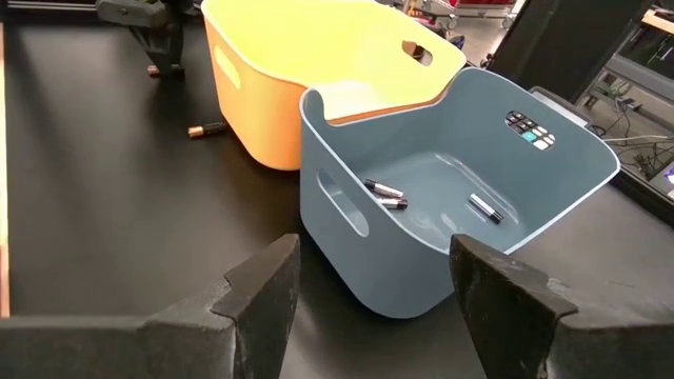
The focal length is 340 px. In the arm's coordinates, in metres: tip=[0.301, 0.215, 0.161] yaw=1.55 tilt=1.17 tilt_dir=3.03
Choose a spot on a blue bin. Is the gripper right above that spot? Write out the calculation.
Blue bin: at (570, 190)
Going straight down, the gripper lands: below the image
Offset right in the image ≈ 0.249 m
Offset up in the image ≈ 0.182 m
Image right, in the arm's axes = (cos(yaw), sin(yaw)) = (cos(1.55), sin(1.55)) = (0.021, 1.000)
Image up, in the arm's axes = (-sin(yaw), cos(yaw)) = (-1.000, 0.021)
Move = offset right × image right + offset up × image up = 0.249 × (0.021, 1.000) + 0.182 × (-1.000, 0.021) = (-0.177, 0.253) m
New position = tip + move = (0.301, 0.215) + (-0.177, 0.253) = (0.124, 0.468) m
Length of the move = √((-0.177)² + 0.253²) = 0.309 m
Lined up (within 0.02 m)? 0.309 ≥ 0.02, so no
